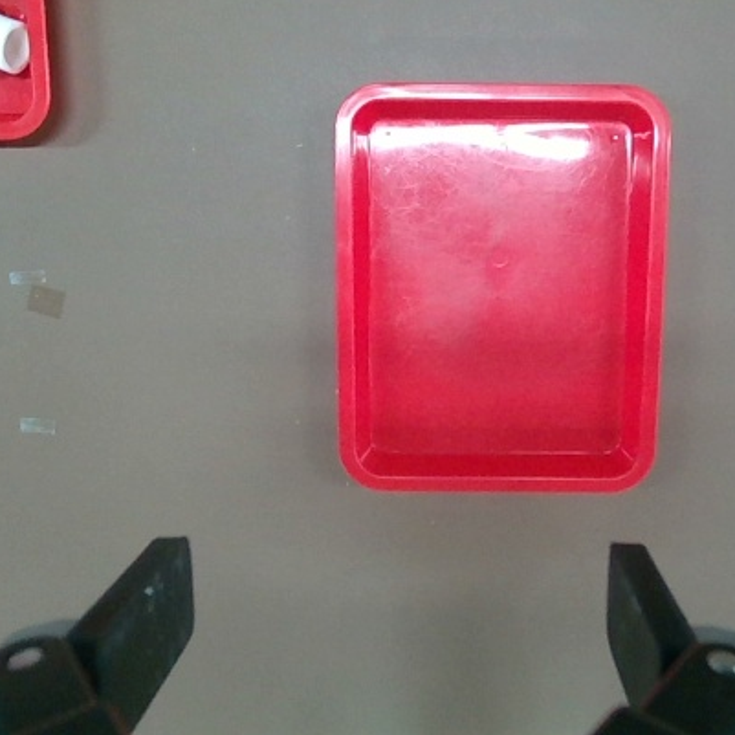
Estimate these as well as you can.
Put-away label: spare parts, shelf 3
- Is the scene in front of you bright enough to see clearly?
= Yes, it is lit well enough to see clearly, with a bright glare showing on a shiny surface.
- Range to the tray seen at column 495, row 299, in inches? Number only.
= 23.7
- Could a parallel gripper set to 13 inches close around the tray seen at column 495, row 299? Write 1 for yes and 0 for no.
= 1
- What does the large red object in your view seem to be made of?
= It seems to be made of shiny, hard plastic.
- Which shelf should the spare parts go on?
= Shelf 3
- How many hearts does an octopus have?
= An octopus has three hearts.
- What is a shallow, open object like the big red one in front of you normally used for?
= It is normally used for holding or carrying small items.
